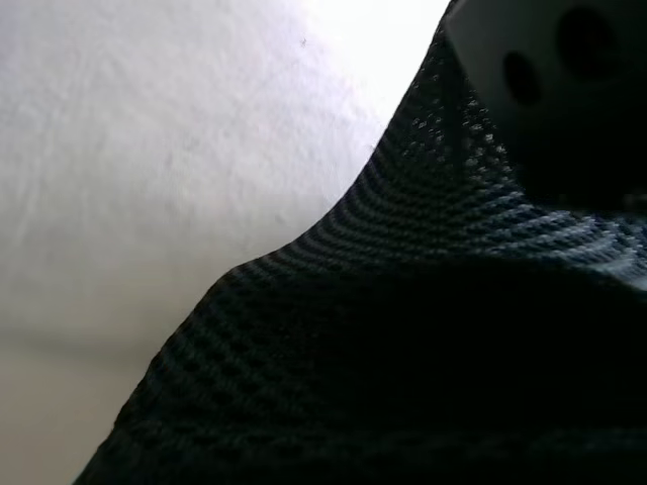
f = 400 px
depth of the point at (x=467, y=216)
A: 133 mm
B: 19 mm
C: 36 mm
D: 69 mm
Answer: D: 69 mm
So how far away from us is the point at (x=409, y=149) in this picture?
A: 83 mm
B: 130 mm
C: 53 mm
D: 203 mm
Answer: A: 83 mm
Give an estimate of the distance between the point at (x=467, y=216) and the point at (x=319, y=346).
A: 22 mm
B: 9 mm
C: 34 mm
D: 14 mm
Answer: C: 34 mm
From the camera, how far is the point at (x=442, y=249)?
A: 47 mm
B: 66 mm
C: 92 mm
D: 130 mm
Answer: B: 66 mm
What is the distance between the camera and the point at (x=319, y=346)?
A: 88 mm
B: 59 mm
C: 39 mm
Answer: B: 59 mm
